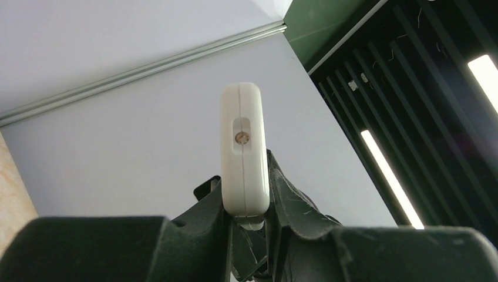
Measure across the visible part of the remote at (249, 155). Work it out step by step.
True span: about 1.6 cm
Opposite edges: (221, 156), (266, 155)
Span in pixels = sqrt((266 - 221)^2 + (156 - 155)^2) = 45 px
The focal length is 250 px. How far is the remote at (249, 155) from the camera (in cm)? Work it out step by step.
Depth = focal length * true span / span in pixels = 250 * 1.6 / 45 = 8.9 cm
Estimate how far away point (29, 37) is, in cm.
50.6
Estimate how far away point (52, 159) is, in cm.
69.6
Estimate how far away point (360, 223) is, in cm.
88.7
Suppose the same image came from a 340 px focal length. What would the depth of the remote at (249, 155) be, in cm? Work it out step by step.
Depth = focal length * true span / span in pixels = 340 * 1.6 / 45 = 12.1 cm
